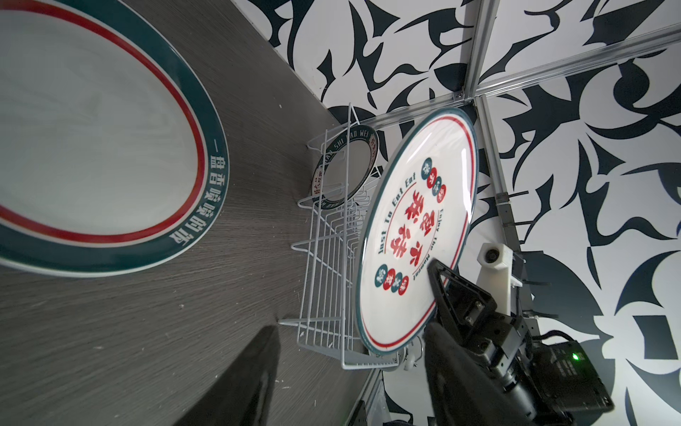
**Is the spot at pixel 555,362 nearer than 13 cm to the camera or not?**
no

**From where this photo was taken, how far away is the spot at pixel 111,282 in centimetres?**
18.2 cm

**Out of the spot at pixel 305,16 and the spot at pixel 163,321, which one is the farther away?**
the spot at pixel 305,16

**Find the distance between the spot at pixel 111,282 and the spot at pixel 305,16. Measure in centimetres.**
48.5 cm

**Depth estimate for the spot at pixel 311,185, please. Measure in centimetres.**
52.3 cm

